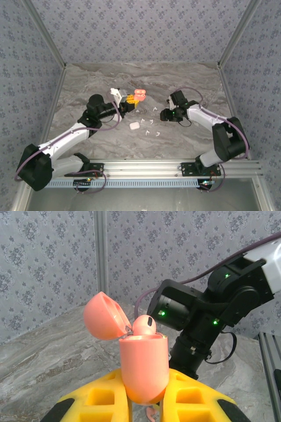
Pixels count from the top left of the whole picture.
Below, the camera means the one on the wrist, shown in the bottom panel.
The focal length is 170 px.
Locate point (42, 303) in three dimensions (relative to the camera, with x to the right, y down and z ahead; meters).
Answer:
(-0.359, -0.047, 0.614)

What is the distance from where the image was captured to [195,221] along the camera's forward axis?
60.9 cm

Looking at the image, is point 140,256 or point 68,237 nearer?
point 68,237

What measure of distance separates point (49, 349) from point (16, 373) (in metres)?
0.10

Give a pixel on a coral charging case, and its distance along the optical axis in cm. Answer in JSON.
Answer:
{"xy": [144, 362], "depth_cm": 6.6}

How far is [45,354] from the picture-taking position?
1.568 feet

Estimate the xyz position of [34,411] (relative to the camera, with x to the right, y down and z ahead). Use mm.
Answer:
(-216, 188, 338)

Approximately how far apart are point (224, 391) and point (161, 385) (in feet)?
1.38

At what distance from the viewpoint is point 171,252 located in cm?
68.7

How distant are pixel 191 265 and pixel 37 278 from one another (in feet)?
1.83

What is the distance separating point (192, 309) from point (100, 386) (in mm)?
221

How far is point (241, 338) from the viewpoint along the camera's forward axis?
2.011 feet

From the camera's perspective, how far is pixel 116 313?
7.0cm

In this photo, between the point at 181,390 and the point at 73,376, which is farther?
the point at 73,376

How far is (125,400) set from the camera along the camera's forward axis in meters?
0.06

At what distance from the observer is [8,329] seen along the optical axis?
1.732 feet

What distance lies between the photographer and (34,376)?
0.41m

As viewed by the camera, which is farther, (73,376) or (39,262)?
(39,262)
